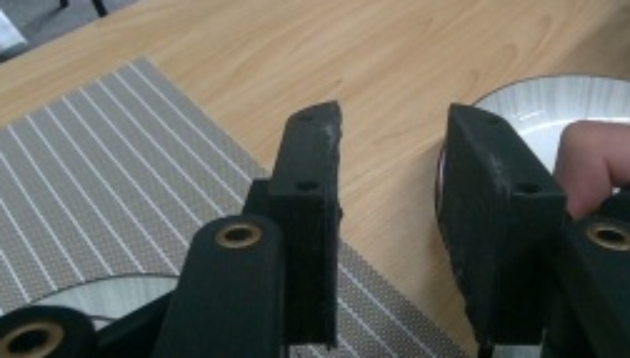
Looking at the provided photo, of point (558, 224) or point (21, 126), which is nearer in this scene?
point (558, 224)

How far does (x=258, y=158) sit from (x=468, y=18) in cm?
20.5

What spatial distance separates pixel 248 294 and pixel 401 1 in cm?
40.7

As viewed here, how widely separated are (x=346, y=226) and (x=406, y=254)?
3.6 cm

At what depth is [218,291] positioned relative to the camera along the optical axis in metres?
0.063

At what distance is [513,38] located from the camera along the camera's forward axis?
39.1 centimetres

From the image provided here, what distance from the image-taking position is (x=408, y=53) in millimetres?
388

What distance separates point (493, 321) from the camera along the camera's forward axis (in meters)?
0.083

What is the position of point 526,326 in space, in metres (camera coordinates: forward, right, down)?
(0.083, 0.032, 0.022)

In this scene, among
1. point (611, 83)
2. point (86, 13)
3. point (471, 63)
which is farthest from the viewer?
point (86, 13)

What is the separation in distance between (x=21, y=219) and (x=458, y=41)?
310 mm

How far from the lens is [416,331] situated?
0.862 ft

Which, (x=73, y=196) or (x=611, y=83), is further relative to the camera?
(x=73, y=196)

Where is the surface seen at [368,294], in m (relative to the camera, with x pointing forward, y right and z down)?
(0.276, 0.027, 0.057)

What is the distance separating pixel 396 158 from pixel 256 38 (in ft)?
0.511

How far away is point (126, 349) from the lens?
0.069 meters

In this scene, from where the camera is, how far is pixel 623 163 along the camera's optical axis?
14.9 cm

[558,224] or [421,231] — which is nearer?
[558,224]

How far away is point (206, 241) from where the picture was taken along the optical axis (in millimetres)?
72

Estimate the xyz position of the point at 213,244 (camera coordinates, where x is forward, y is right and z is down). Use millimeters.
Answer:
(71, -13, 8)

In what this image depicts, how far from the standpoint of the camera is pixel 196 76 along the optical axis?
0.387 metres

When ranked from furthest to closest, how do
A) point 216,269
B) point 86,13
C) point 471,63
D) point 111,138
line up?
point 86,13, point 471,63, point 111,138, point 216,269

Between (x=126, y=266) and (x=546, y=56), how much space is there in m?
0.308
